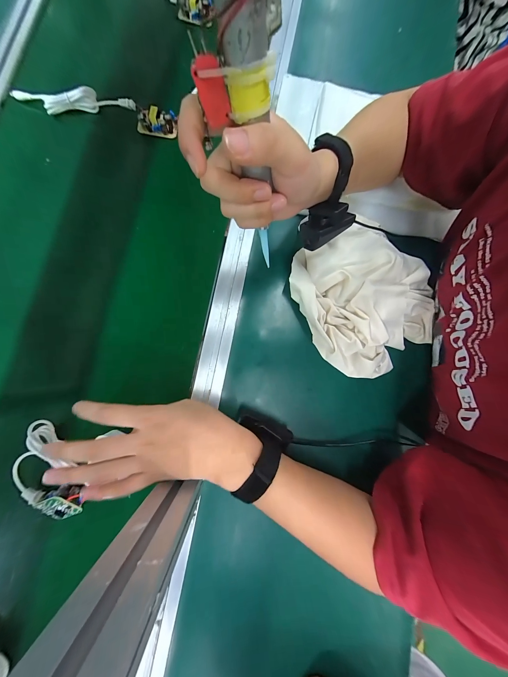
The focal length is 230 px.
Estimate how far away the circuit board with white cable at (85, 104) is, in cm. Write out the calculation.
Opposite edges: (11, 90), (177, 124)
Physical size ≈ 26.9 cm
Size in pixels = sqrt((177 - 11)^2 + (124 - 90)^2) = 169 px
Depth = focal length * physical size / size in pixels = 230 * 26.9 / 169 = 36.6 cm
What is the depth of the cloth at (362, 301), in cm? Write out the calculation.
Opposite edges: (359, 224), (359, 378)
Physical size ≈ 21.5 cm
Size in pixels = 378 - 224 = 154 px
Depth = focal length * physical size / size in pixels = 230 * 21.5 / 154 = 32.1 cm
